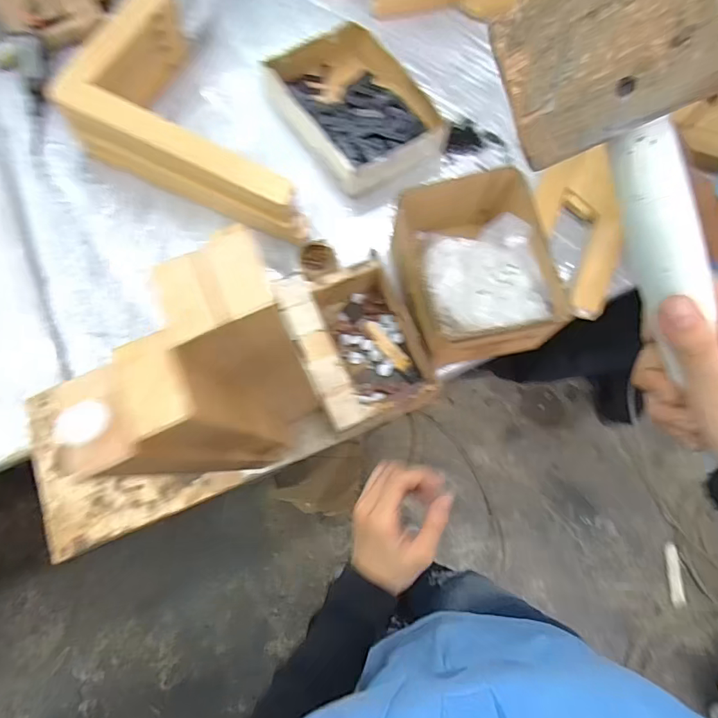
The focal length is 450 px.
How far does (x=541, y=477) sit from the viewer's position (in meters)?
1.441

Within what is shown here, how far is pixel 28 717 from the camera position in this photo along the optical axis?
1221 millimetres

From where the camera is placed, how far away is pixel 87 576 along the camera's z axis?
1.290 metres

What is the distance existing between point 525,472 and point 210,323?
1.434 m

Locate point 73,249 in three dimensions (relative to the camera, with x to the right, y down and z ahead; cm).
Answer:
(-48.8, -18.7, 77.1)

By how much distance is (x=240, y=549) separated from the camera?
1.302 meters

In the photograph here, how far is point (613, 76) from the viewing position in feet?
0.603

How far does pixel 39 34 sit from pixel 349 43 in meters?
0.624

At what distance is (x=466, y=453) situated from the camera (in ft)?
4.841

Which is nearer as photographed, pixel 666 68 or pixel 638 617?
pixel 666 68

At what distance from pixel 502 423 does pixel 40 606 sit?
1.497m

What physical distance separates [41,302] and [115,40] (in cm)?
48.6

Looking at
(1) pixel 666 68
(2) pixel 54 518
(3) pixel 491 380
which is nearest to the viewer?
(1) pixel 666 68

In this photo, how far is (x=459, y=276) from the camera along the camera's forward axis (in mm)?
653

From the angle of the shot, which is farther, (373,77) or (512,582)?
(512,582)

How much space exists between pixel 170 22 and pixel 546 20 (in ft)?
3.160

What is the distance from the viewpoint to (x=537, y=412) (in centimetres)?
150.1

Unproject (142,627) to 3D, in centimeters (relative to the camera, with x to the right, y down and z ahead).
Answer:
(-61.5, 76.3, 127.8)

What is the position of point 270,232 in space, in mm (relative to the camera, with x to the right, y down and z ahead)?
(-149, -212, 757)

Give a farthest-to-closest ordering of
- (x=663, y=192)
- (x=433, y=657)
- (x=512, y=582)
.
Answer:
(x=512, y=582) > (x=433, y=657) > (x=663, y=192)

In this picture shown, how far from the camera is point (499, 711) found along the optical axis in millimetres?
215

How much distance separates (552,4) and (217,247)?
0.175m

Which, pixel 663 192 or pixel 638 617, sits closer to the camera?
pixel 663 192
